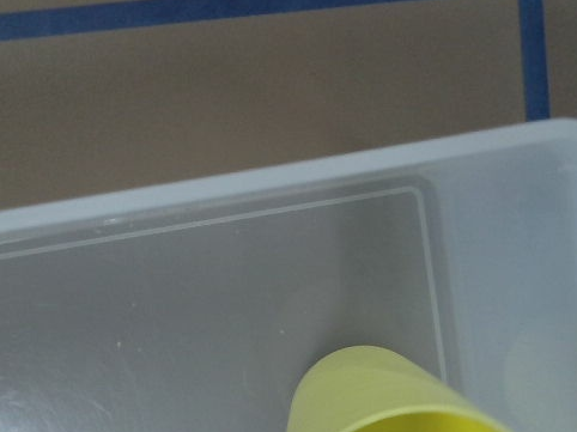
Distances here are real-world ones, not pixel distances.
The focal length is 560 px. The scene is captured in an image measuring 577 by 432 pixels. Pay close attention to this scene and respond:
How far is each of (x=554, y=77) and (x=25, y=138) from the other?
0.224 metres

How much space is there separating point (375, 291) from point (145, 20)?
0.148 metres

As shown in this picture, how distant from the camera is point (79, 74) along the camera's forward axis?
227mm

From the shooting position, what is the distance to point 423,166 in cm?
23.8

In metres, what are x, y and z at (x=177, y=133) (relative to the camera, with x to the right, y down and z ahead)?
(-0.046, -0.034, 0.231)

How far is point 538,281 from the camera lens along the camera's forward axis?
0.244m

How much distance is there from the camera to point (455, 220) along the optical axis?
240 millimetres

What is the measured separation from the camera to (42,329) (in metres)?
0.231

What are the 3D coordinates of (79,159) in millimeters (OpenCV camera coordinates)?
(-86, -23, 229)

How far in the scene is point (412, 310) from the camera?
0.788ft

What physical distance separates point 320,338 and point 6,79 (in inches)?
6.60

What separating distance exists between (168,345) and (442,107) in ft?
0.505

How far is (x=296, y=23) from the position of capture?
0.231 meters

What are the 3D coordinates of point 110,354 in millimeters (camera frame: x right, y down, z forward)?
(-75, 58, 234)

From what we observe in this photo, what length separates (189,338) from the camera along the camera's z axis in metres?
0.235

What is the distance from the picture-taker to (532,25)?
23.7 centimetres
